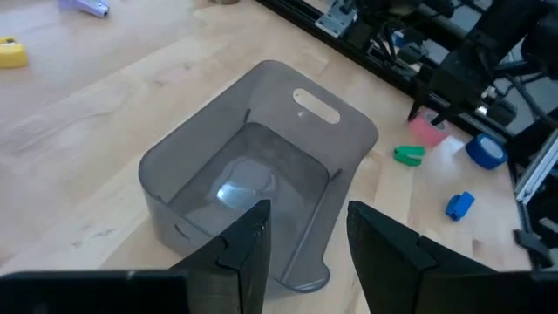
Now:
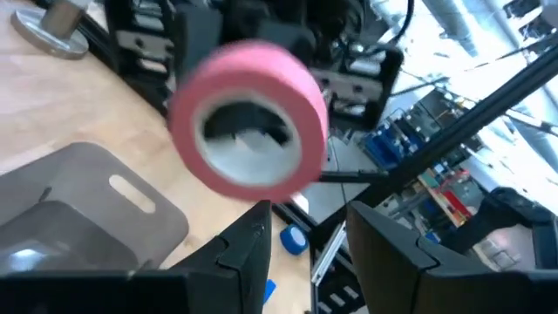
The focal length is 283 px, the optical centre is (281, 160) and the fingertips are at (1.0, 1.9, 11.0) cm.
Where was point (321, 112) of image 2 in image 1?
out of view
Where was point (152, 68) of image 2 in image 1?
out of view
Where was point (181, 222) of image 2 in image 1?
[369, 128]
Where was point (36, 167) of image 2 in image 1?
[235, 90]
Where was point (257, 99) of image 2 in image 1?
out of view
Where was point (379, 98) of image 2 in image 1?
out of view
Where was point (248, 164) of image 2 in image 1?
out of view
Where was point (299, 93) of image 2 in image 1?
out of view
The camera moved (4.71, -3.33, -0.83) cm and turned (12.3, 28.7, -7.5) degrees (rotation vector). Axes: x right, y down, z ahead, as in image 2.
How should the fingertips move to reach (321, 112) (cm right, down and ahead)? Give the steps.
Same point in image 1: out of view, so can't triangulate
Depth ≈ 10.2 cm
Right of the camera = (x − centre x) × depth / focal length = (321 − 281) × 10.2 / 283 = 1.4 cm
Down from the camera = (y − centre y) × depth / focal length = (112 − 160) × 10.2 / 283 = -1.7 cm
Offset = (right, down, depth) − fingertips = (1.4, -1.7, 10.2) − (1.0, 1.9, 11.0) = (0.4, -3.6, -0.8) cm
Between the fingers? no
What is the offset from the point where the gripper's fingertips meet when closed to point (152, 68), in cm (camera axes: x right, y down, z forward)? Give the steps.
Same point in image 1: out of view, so can't triangulate
Depth ≈ 19.9 cm
Right of the camera = (x − centre x) × depth / focal length = (152 − 281) × 19.9 / 283 = -9.1 cm
Down from the camera = (y − centre y) × depth / focal length = (68 − 160) × 19.9 / 283 = -6.5 cm
Offset = (right, down, depth) − fingertips = (-9.1, -6.5, 19.9) − (1.0, 1.9, 11.0) = (-10.1, -8.4, 8.9) cm
Between the fingers? no
